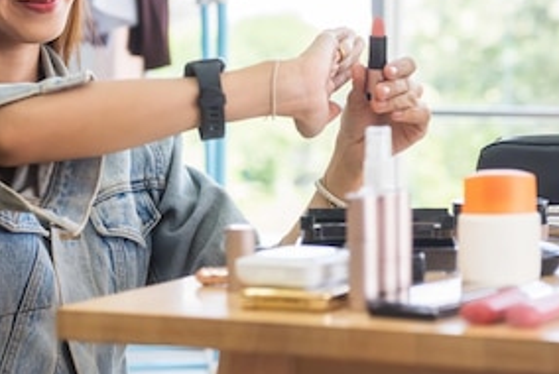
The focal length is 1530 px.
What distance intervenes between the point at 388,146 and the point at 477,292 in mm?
118

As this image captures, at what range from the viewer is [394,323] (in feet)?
3.16

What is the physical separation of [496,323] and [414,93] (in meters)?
0.47

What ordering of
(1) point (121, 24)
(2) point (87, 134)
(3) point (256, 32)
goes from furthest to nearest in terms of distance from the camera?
(3) point (256, 32) > (1) point (121, 24) > (2) point (87, 134)

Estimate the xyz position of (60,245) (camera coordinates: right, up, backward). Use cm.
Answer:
(-20, -5, -139)

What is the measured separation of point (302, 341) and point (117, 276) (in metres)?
0.52

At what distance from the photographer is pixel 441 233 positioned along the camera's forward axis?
4.03 ft

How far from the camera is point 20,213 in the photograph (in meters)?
1.39

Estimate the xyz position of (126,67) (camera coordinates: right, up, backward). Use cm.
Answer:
(-42, 33, -421)

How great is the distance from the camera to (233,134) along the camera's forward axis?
718 cm

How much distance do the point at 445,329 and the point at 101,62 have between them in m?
3.20

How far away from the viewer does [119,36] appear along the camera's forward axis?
163 inches

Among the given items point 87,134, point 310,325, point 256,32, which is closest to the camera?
point 310,325

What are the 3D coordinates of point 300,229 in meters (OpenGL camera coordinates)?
(0.02, -0.04, -1.32)

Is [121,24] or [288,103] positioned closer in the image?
[288,103]

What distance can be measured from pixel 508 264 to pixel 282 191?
677cm

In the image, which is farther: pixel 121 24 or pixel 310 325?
pixel 121 24

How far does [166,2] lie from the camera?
344cm

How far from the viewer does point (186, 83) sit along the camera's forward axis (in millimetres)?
1203

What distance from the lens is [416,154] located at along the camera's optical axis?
697 cm

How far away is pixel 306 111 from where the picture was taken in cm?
122

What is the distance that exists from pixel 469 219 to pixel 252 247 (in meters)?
0.17

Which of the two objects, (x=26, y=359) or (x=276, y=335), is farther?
(x=26, y=359)
